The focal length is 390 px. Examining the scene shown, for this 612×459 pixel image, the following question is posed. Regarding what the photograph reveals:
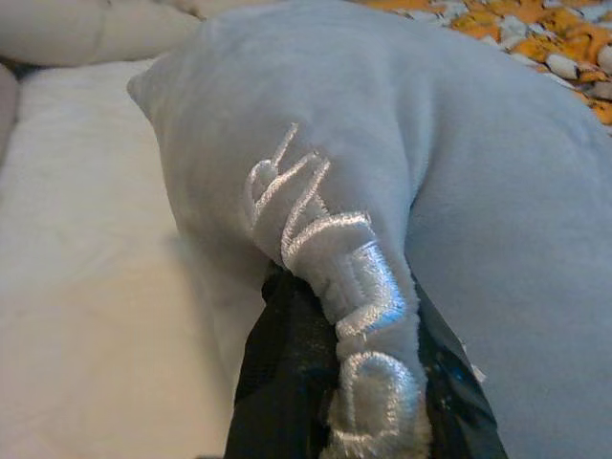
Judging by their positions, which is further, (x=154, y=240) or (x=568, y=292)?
(x=154, y=240)

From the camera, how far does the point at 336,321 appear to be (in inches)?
2.48

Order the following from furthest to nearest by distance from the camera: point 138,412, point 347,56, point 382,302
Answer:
point 138,412
point 347,56
point 382,302

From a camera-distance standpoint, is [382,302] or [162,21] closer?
[382,302]

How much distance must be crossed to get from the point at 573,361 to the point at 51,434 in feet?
1.118

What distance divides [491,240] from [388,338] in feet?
0.231

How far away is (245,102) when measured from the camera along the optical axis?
0.384 feet

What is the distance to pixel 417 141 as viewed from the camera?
11.4cm

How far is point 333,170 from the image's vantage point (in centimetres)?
7.8

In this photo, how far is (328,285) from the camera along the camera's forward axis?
64 mm

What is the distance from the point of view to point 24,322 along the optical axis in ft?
1.196

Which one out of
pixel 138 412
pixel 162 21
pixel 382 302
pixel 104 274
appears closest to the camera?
pixel 382 302

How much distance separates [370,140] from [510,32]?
92.6 centimetres

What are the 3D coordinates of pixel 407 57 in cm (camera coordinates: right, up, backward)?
(3.5, 6.2, -13.8)

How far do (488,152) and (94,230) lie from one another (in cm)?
46.1

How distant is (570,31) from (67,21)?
108.8cm

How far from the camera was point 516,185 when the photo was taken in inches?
4.80

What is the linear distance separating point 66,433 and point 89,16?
94.0 centimetres

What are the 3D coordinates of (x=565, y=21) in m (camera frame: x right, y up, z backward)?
(0.558, 0.457, -0.837)

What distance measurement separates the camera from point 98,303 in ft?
1.232

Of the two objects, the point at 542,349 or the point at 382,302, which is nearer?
the point at 382,302

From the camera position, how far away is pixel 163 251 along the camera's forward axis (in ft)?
1.392

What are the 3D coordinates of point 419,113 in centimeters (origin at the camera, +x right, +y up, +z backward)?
(3.4, 3.7, -12.0)
